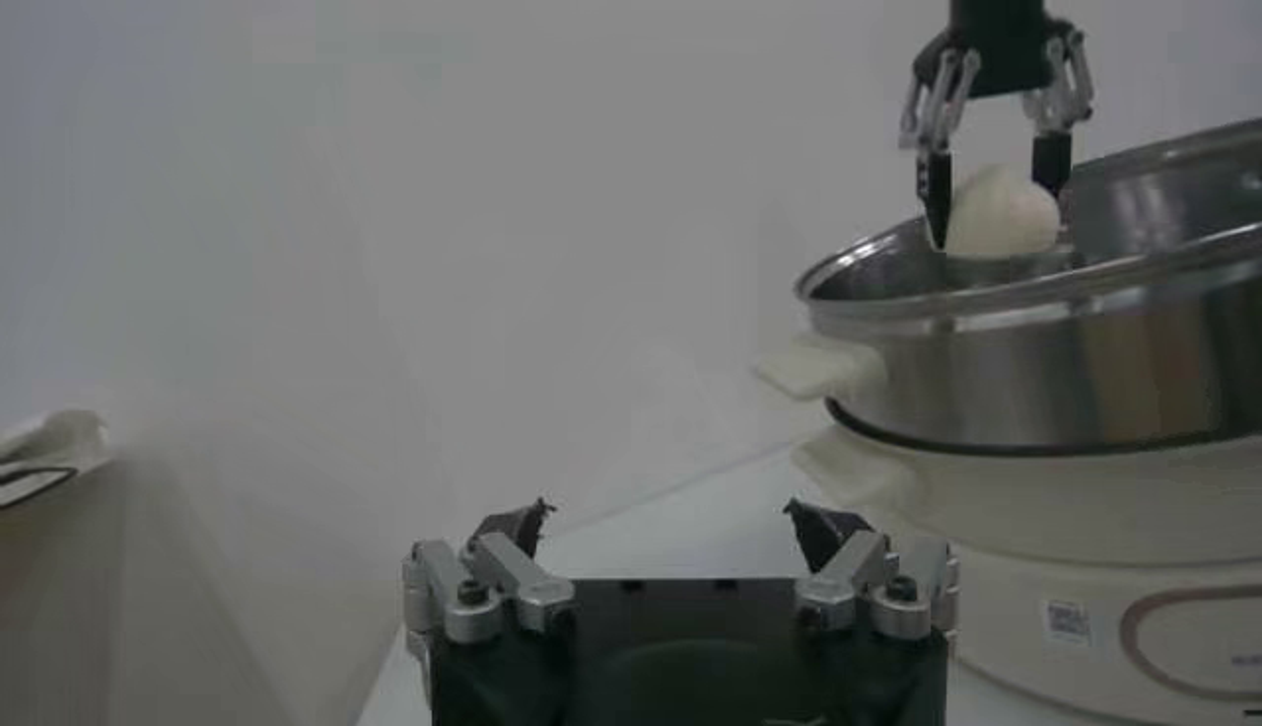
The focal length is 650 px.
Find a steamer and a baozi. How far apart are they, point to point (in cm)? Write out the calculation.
Steamer: at (1065, 377), depth ≈ 25.0 cm
Baozi: at (996, 208), depth ≈ 37.5 cm
Offset in the image plane ≈ 10.6 cm
Depth offset = 37.5 − 25.0 = 12.5 cm
Distance = √(offset in the image plane² + depth offset²) = √(10.6² + 12.5²) = 16.4 cm
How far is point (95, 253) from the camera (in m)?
0.60
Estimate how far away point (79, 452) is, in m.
0.60
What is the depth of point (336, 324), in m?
0.65
